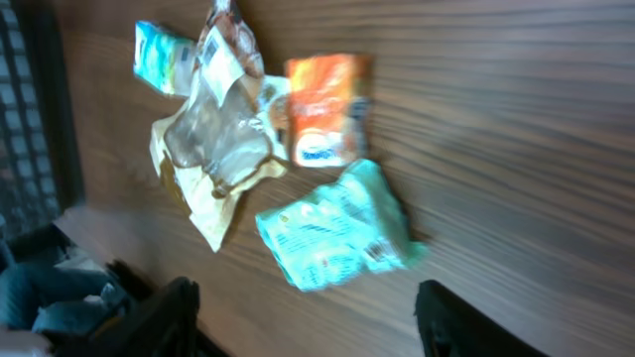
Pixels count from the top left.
Would the teal packet near <333, 236> make it through a 110 millimetres-wide passage?
yep
What's the depth to the white barcode sticker near <223, 70>? (Unit: mm)
249
How far does the teal packet near <333, 236> lie from the point of view of this shot? (Unit: mm)
236
